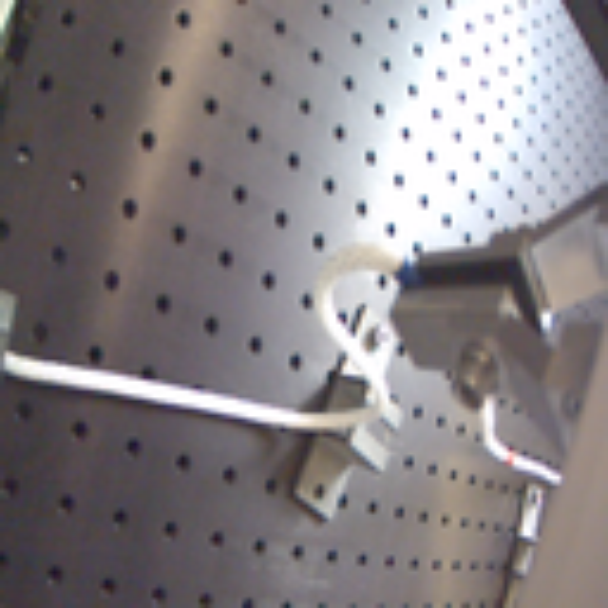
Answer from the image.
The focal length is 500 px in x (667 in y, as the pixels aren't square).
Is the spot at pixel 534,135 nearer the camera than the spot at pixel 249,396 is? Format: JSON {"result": false}
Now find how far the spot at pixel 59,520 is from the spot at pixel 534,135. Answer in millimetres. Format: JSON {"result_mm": 420}
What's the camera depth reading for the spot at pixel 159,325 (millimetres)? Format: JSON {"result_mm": 212}
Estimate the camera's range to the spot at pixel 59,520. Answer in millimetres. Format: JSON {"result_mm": 185}
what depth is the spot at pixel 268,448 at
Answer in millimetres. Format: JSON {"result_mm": 246}
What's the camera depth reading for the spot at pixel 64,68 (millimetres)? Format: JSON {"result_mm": 184}
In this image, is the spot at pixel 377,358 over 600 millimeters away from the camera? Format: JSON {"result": false}
